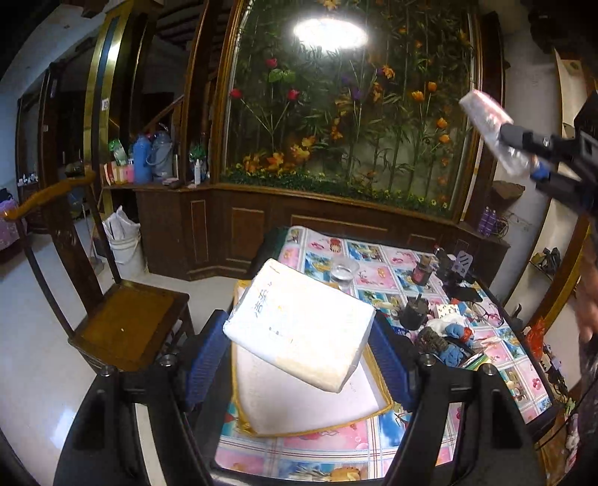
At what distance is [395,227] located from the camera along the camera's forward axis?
153.2cm

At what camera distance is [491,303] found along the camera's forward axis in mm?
591

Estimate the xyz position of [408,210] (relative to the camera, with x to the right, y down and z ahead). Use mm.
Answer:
(793, -296, 1502)

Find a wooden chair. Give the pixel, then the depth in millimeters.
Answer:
[123, 322], 657 millimeters

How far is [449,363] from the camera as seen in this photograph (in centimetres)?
36.2

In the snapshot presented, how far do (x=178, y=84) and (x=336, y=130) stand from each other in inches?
54.26

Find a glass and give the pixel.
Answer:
(345, 270)

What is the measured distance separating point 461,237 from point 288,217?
53.39 inches

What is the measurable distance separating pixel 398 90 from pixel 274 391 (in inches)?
66.35

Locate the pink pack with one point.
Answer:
[490, 127]

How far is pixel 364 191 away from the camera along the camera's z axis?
1513 millimetres

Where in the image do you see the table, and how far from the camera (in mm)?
[374, 262], 752 mm

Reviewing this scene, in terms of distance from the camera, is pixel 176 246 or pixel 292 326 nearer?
pixel 292 326

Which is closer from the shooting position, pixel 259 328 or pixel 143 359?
pixel 259 328

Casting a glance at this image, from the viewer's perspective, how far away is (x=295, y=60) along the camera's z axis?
43.10 inches

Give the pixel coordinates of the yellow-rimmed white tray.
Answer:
[378, 378]

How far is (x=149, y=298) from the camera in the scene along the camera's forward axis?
31.33 inches

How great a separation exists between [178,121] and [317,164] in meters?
1.096

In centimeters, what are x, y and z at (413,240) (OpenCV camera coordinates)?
(87.0, -8.0, 157.1)

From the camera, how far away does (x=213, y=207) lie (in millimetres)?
1543

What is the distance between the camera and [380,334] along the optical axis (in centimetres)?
9.6

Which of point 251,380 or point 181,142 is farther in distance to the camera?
point 181,142
